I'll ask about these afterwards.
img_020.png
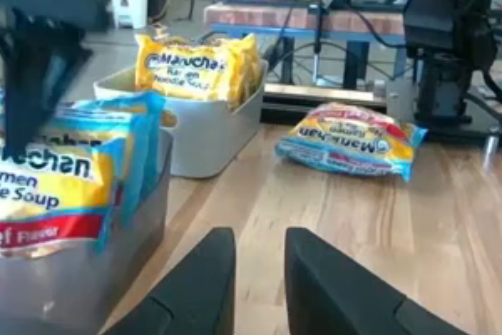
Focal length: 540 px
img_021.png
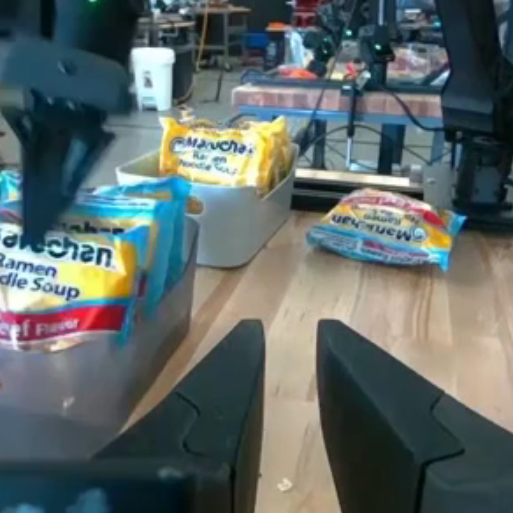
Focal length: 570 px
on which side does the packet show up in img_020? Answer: right
